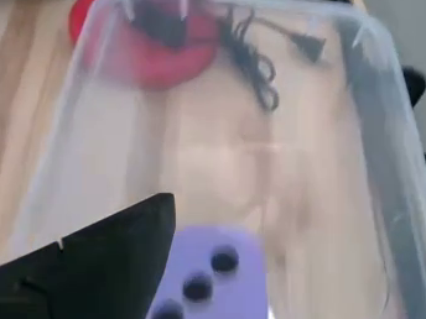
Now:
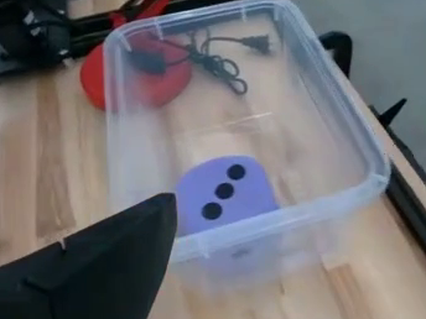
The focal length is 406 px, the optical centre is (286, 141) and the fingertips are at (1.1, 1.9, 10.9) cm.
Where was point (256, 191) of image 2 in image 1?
[244, 292]
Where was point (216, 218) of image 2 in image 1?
out of view
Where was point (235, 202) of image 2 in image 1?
[208, 314]
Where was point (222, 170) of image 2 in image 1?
[204, 245]
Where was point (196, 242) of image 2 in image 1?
out of view
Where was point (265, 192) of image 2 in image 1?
[255, 294]
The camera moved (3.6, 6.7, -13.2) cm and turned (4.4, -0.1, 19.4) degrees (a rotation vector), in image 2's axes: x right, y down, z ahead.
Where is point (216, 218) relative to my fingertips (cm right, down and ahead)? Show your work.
In image 1: out of view, so can't triangulate
Depth ≈ 33.2 cm
Right of the camera = (x - centre x) × depth / focal length = (216 - 286) × 33.2 / 406 = -5.7 cm
Down from the camera = (y - centre y) × depth / focal length = (218 - 141) × 33.2 / 406 = 6.3 cm
From the fingertips = (right, down, depth) - fingertips = (-5.7, 6.3, 33.2) - (1.1, 1.9, 10.9) = (-6.8, 4.4, 22.3) cm
Is that point where the fingertips would close? no
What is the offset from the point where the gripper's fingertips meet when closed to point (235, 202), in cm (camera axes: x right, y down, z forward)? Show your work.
In image 1: (208, 314)
Lens distortion: small
With the camera's turn undone = (208, 314) rotated by (-4.4, 0.1, -19.4) degrees = (275, 368)
Parallax in y = 368 - 202 = 166 px
Pixels from centre = 368 - 141 = 227 px
Depth = (focal length × move down - pixels from centre × move ahead) / parallax = (406 × 6.7 - 227 × (-13.2)) / 166 = (2720.2 - (-2996.4)) / 166 = 5716.6 / 166 = 34.4 cm
Right of the camera = (x - centre x) × depth / focal length = (235 - 286) × 34.4 / 406 = -4.3 cm
Down from the camera = (y - centre y) × depth / focal length = (202 - 141) × 34.4 / 406 = 5.2 cm
From the fingertips = (right, down, depth) - fingertips = (-4.3, 5.2, 34.4) - (1.1, 1.9, 10.9) = (-5.4, 3.3, 23.5) cm
Is that point where the fingertips would close? no
